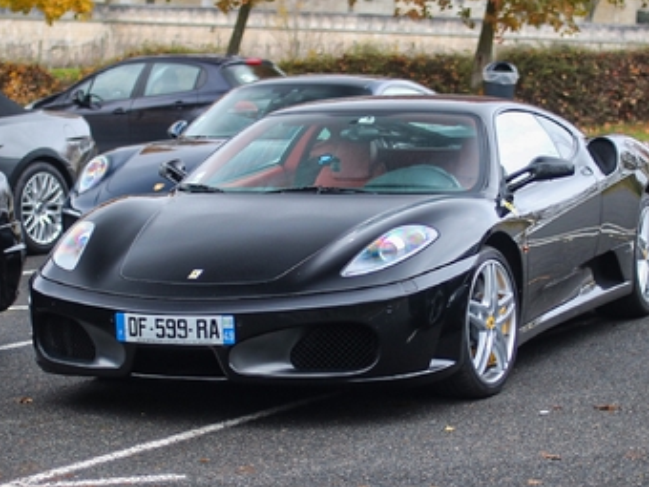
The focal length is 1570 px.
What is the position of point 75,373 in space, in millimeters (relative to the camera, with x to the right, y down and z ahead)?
(-1052, 548, 6637)

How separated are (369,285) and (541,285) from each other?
146 centimetres

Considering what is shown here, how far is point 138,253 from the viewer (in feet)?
22.0

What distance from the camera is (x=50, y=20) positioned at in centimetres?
2684

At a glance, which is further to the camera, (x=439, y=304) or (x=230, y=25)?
(x=230, y=25)

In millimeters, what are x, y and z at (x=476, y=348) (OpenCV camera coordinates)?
(655, 453, 6762)

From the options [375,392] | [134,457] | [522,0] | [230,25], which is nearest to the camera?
[134,457]

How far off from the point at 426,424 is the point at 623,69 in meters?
23.7

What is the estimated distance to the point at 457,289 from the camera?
6.49 meters

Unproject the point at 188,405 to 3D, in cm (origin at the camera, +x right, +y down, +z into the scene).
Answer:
(-59, 70, 673)

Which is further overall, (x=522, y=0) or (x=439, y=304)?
(x=522, y=0)

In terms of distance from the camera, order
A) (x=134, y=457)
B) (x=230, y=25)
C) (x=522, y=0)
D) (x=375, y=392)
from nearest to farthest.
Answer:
(x=134, y=457), (x=375, y=392), (x=522, y=0), (x=230, y=25)

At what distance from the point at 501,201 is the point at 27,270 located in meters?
5.45

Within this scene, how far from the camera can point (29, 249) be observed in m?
12.6

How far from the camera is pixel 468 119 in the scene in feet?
25.2

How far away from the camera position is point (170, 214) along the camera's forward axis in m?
7.06

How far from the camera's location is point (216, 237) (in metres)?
6.68

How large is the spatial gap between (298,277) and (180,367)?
1.99 feet

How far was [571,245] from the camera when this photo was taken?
7913mm

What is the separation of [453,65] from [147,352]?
2480cm

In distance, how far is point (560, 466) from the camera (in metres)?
5.61

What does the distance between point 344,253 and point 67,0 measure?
20.8m
